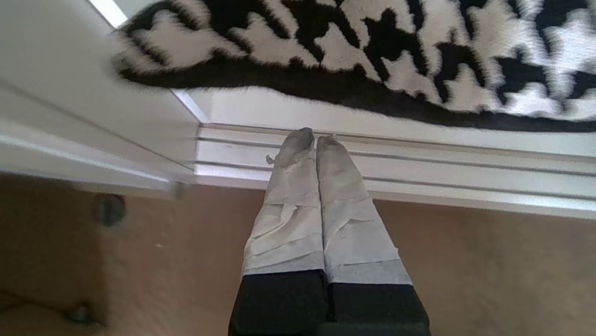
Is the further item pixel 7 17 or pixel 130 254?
pixel 130 254

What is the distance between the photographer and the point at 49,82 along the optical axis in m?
0.219

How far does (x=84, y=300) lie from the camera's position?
693 mm

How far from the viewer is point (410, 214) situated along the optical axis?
0.736m

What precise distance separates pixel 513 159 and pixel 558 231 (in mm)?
196

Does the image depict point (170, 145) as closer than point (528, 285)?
Yes

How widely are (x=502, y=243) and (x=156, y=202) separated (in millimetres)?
653

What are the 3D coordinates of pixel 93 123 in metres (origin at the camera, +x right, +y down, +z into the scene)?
(-0.157, -0.034, 0.283)

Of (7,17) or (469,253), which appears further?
(469,253)

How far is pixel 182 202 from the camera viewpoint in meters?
0.705

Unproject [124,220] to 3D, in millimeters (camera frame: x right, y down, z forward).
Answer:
(-323, 98, 694)

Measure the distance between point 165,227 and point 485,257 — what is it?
0.602 m

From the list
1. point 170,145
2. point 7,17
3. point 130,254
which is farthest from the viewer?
point 130,254

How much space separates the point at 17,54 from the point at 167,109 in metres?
0.281

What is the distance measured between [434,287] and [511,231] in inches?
7.24

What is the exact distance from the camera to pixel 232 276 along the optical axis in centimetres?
71.2

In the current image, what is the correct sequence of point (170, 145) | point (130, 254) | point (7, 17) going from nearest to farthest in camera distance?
1. point (7, 17)
2. point (170, 145)
3. point (130, 254)

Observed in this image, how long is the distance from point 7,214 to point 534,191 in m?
0.960

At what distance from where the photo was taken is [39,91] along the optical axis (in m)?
0.211

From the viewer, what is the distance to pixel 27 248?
69.0 centimetres

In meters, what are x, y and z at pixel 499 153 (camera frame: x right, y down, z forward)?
(0.349, -0.026, 0.691)

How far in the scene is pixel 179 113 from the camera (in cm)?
51.9

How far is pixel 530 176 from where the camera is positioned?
27.29 inches
